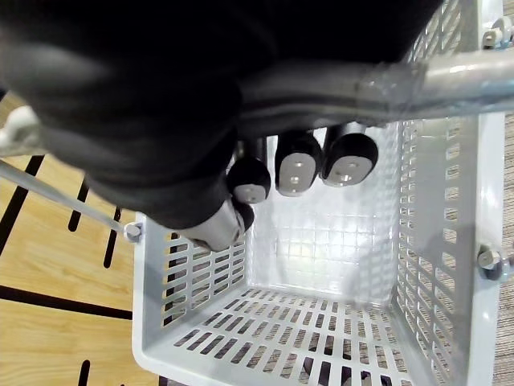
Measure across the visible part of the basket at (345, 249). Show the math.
True size ≈ 26.8 cm
Endpoints: (136, 249), (479, 249)
Apparent size = 479 - 136 = 343 px
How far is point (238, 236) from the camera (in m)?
0.112
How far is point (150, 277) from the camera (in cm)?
24.9
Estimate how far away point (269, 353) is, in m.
0.235
